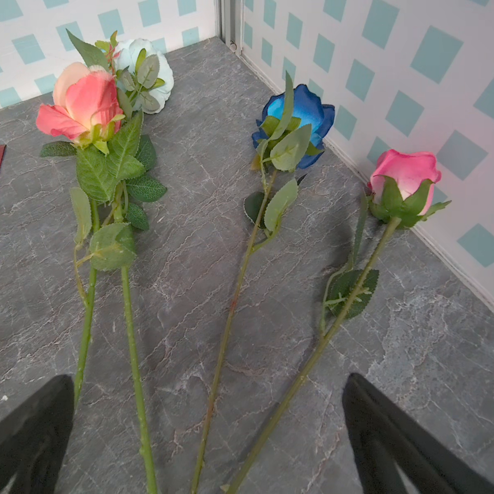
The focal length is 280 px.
if the gripper shifts left, is it moving toward the broad serrated leaf @ (x=112, y=245)? Return a boolean. -> true
Quick check: is the flower stem @ (x=394, y=222) more than 19 inches away from the fingertips on the gripper, as the crow flies? Return a boolean. -> false
